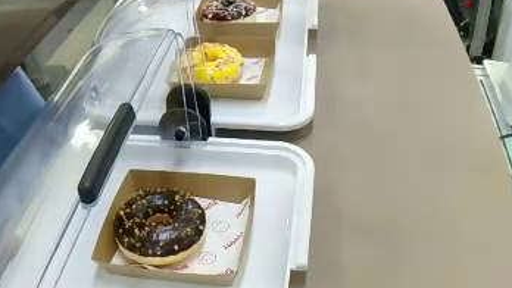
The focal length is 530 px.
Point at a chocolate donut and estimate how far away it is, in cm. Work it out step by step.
Location: (158, 224)
Endpoints: (114, 227), (205, 227)
Apparent span = 205 - 114 = 91 px
True span ~ 9.5 cm
Depth = focal length * true span / apparent span = 530 * 9.5 / 91 = 55.3 cm
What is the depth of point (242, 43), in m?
0.822
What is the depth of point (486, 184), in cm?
63.3
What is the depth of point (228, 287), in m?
0.507
